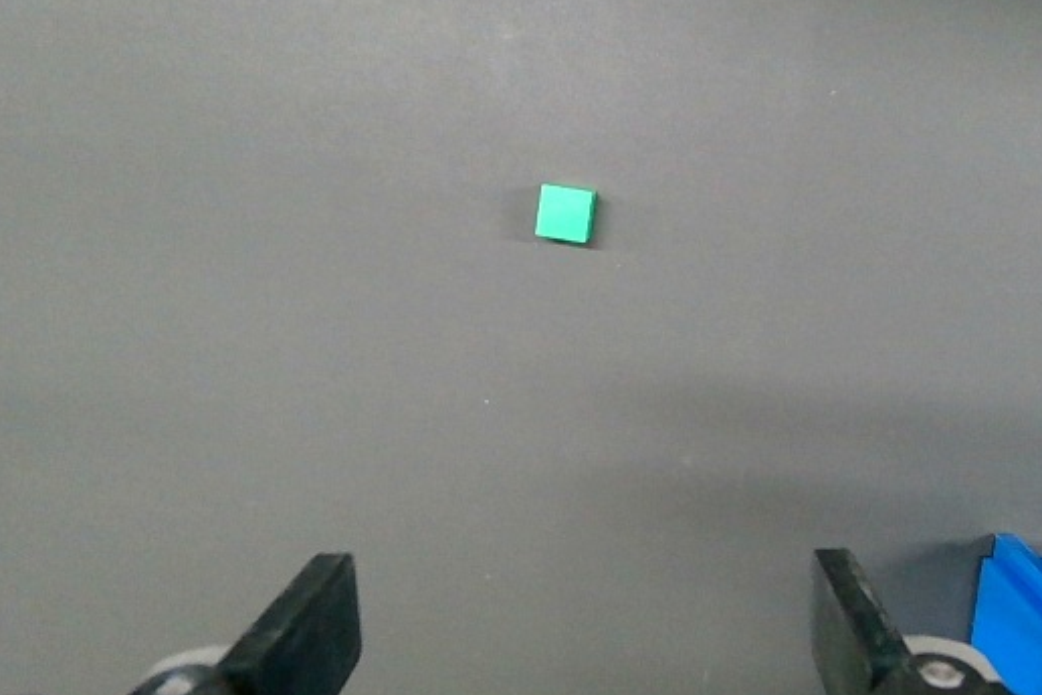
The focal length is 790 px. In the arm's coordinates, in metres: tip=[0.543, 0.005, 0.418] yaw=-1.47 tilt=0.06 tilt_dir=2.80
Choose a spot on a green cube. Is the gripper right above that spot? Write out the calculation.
Green cube: at (564, 217)
Going straight down, the gripper lands at: (636, 312)
Gap right in the picture ≈ -0.049 m
Gap up in the picture ≈ 0.072 m
Picture right, in the arm's axes = (cos(yaw), sin(yaw)) = (cos(-1.47), sin(-1.47)) = (0.101, -0.995)
Picture up, in the arm's axes = (-sin(yaw), cos(yaw)) = (0.995, 0.101)
Move = gap right × picture right + gap up × picture up = -0.049 × (0.101, -0.995) + 0.072 × (0.995, 0.101) = (0.067, 0.056) m
Target = tip + move = (0.543, 0.005) + (0.067, 0.056) = (0.610, 0.061) m
Length of the move = √(0.067² + 0.056²) = 0.087 m
Lined up (within 0.02 m)? 0.087 ≥ 0.02, so no
